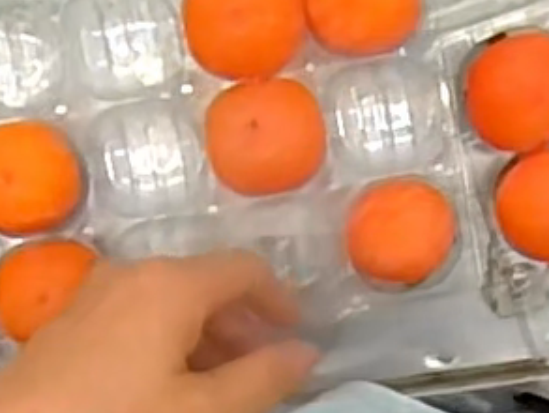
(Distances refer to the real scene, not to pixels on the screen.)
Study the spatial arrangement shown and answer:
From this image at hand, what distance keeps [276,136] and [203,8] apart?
0.203 ft

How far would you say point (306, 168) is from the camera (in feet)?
1.601

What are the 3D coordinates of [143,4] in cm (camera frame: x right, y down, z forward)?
(-5.9, -9.2, 51.8)

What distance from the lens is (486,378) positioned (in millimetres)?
505

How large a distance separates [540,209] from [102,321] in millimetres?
208

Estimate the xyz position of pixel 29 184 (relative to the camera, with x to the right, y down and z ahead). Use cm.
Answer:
(-10.5, -0.9, 49.3)

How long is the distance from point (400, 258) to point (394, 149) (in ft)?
0.195

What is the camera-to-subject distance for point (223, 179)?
49.5 centimetres

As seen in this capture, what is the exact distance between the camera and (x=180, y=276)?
0.373 meters

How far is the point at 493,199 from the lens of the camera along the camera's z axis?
19.34 inches

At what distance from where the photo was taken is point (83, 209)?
0.508m

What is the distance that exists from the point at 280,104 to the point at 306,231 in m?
0.066

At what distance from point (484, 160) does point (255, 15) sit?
11.8cm

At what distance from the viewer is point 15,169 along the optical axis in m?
0.490

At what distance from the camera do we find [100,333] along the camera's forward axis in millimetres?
345

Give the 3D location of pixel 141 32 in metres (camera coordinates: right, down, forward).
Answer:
(-0.060, -0.079, 0.522)

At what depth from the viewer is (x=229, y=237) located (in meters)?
0.526

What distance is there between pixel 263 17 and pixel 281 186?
0.073 metres
